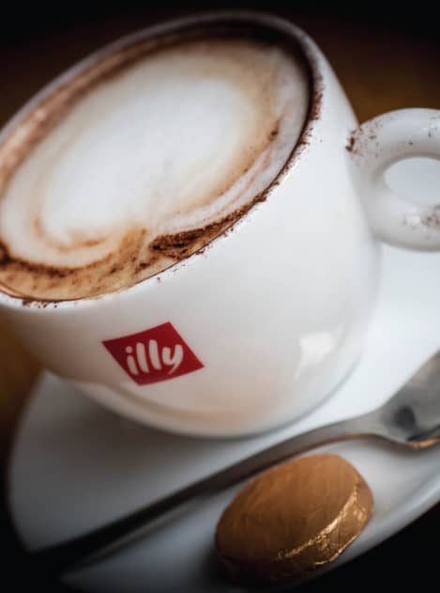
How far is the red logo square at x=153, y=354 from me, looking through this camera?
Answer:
0.232 m
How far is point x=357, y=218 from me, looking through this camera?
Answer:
0.244 m
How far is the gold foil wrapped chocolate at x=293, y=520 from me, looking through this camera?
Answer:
0.234 m
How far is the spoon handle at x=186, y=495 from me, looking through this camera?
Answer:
0.260 m
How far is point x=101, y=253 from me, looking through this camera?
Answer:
0.243 m
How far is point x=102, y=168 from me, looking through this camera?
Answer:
0.260 m
